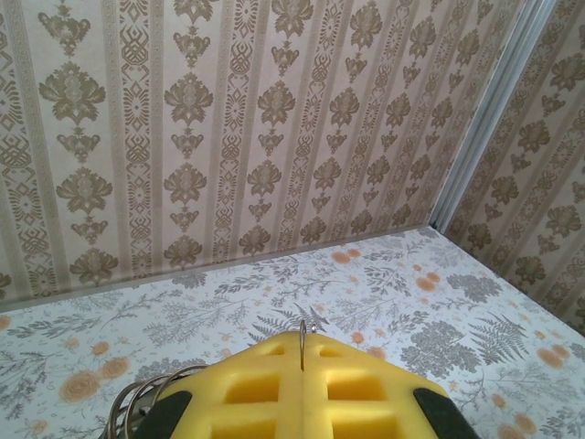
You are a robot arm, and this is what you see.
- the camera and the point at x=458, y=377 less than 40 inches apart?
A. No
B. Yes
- B
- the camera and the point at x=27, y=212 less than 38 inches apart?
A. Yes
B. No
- A
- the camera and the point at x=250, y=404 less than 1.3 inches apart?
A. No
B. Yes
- A
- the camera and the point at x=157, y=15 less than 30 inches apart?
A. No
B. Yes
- B
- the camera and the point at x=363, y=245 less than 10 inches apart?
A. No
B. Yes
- A
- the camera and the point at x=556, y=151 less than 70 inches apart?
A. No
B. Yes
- B
